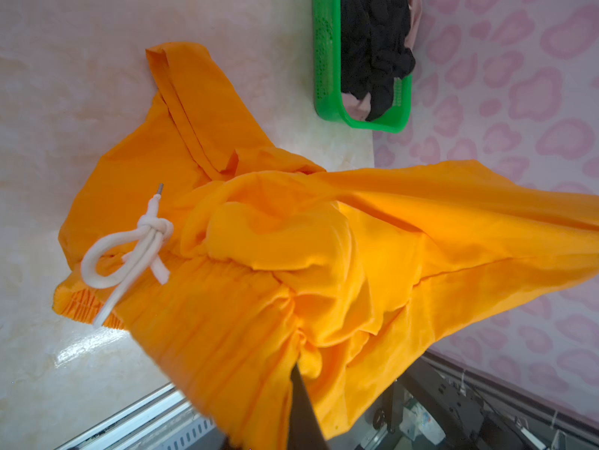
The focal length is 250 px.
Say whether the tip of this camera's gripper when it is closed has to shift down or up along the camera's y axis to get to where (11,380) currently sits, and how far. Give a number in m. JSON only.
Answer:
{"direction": "down", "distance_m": 0.132}

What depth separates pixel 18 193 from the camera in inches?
10.62

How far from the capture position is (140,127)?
33.4 centimetres

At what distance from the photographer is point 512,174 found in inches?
23.01

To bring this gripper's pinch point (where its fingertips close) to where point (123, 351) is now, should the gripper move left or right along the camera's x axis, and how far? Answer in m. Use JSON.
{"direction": "left", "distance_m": 0.259}

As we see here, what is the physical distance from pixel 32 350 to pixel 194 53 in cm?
43.6

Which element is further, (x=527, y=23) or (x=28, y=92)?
(x=527, y=23)

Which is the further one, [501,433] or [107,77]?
[501,433]

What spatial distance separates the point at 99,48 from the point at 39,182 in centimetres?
18.3

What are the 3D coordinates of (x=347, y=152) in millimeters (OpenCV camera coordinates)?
(119, -173, 661)

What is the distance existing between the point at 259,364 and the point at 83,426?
464mm

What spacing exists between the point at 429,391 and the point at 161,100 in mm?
618

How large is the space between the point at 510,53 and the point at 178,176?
65.7cm

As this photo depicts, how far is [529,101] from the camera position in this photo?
1.754 ft

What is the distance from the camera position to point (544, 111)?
52.5cm

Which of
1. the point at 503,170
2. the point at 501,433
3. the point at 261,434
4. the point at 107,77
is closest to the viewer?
the point at 261,434

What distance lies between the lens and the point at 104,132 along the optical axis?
32.2cm

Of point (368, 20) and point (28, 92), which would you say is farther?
point (368, 20)

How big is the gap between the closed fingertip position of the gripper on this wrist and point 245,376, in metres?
0.029

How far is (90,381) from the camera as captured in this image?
0.333 m

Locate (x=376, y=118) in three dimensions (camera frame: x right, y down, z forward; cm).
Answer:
(18.0, -23.7, 62.2)

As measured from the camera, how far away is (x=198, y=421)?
445 mm

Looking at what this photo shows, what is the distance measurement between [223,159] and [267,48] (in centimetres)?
27.0

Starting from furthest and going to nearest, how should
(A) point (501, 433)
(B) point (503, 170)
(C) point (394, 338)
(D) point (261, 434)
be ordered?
(B) point (503, 170)
(A) point (501, 433)
(C) point (394, 338)
(D) point (261, 434)

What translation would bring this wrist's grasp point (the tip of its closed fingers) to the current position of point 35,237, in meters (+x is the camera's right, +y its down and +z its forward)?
(-0.322, -0.037, 0.190)

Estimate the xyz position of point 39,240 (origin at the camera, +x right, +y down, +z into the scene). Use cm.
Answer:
(-33.0, 1.8, 28.6)

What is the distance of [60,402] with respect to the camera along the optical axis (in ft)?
1.025
